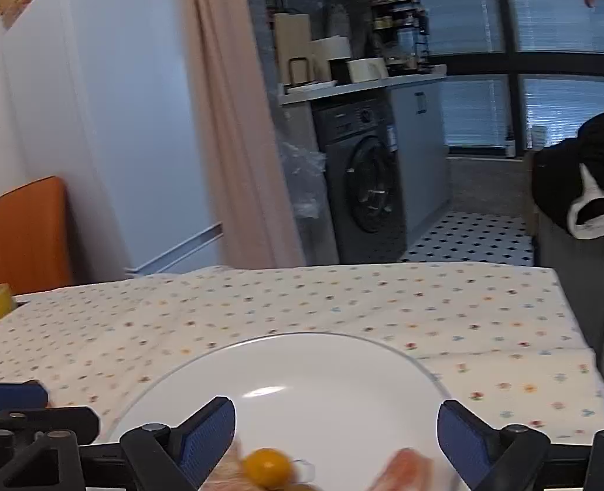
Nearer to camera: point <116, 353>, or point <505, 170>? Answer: point <116, 353>
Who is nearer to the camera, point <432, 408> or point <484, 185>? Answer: point <432, 408>
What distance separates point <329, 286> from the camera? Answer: about 453 mm
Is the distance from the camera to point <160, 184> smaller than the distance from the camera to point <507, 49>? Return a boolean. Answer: true
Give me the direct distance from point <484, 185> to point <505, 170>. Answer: about 184 mm
